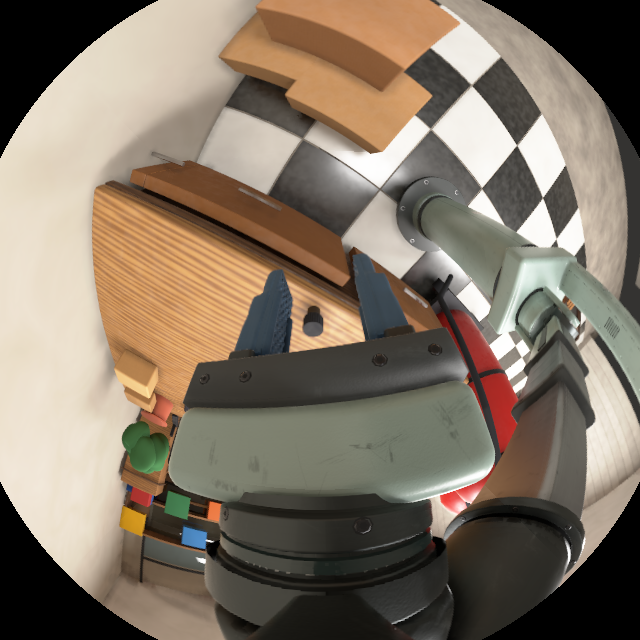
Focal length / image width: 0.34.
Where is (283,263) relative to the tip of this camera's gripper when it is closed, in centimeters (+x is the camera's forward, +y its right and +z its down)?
(41.6, -10.0, -12.4)

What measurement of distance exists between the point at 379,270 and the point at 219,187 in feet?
2.69

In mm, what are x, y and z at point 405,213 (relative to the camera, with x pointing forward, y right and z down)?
(1059, 485, -604)

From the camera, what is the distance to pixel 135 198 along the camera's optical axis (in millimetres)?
370

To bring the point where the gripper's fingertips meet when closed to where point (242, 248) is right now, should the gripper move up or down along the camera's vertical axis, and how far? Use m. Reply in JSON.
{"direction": "up", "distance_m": 0.151}

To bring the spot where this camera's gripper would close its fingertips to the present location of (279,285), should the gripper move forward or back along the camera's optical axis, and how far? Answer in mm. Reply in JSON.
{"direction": "back", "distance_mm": 19}

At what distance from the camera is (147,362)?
77.5 cm

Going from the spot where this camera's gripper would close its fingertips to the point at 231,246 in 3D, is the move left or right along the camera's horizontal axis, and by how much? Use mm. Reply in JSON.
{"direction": "left", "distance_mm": 219}

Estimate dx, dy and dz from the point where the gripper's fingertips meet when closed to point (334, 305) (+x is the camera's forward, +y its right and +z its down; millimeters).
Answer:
(433, 39, -10)

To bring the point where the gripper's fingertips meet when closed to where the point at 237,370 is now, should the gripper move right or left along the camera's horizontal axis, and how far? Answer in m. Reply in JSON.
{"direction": "left", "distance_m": 0.029}

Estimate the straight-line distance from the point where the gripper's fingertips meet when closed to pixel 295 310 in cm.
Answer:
44.6

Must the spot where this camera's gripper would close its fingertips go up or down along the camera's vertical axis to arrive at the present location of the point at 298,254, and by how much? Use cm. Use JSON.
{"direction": "up", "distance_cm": 18.1}

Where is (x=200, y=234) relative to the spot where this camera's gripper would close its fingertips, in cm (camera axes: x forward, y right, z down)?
(29.4, -29.3, -18.0)

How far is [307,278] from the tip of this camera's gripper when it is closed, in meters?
0.45

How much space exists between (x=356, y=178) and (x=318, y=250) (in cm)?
60.9

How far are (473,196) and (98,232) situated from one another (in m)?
1.83

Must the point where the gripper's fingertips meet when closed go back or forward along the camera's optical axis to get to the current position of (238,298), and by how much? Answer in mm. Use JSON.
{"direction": "forward", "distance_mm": 413}

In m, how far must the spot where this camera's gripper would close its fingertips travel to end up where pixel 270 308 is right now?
0.05

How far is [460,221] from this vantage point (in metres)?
0.68

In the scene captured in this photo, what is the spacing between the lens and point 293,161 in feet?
3.01
